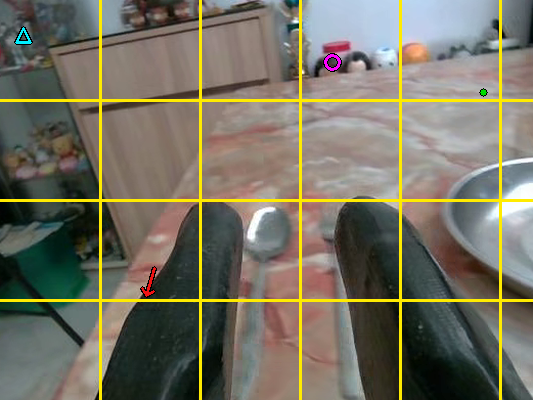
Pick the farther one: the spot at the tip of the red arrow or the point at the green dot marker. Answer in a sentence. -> Of the spot at the tip of the red arrow and the point at the green dot marker, the one sitting further away is the point at the green dot marker.
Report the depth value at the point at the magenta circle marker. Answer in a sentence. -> The camera is separated from the point at the magenta circle marker by 144.3 centimetres.
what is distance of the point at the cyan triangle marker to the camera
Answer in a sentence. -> From the lens, the point at the cyan triangle marker is about 141.2 centimetres away.
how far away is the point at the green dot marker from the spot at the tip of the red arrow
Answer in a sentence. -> The real-world distance between the spot at the tip of the red arrow and the point at the green dot marker is approximately 73.5 centimetres.
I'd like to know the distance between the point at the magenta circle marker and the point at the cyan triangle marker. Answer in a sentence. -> The point at the cyan triangle marker lies at a distance from the point at the magenta circle marker of about 107.9 centimetres.
